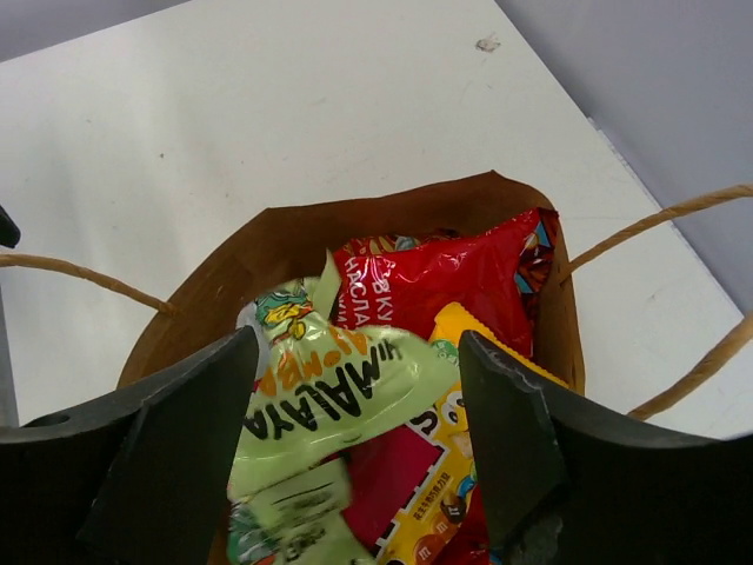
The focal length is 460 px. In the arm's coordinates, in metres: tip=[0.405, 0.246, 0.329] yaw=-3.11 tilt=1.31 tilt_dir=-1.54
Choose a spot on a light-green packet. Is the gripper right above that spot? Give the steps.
Light-green packet: pixel (335, 387)
Where the gripper would land: (360, 357)
Error right in the picture ≈ -0.008 m
Error up in the picture ≈ -0.010 m
Picture right, in the arm's axes = (cos(yaw), sin(yaw)) = (cos(-3.11), sin(-3.11)) = (-1.000, -0.032)
Picture up, in the arm's axes = (-sin(yaw), cos(yaw)) = (0.032, -1.000)
Move = error right × picture right + error up × picture up = -0.008 × (-1.000, -0.032) + (-0.010) × (0.032, -1.000) = (0.008, 0.010) m
Target = tip + move = (0.405, 0.246) + (0.008, 0.010) = (0.413, 0.256) m
Distance to move = √(0.008² + 0.010²) = 0.013 m
Lined up (within 0.02 m)? 0.013 < 0.02, so yes
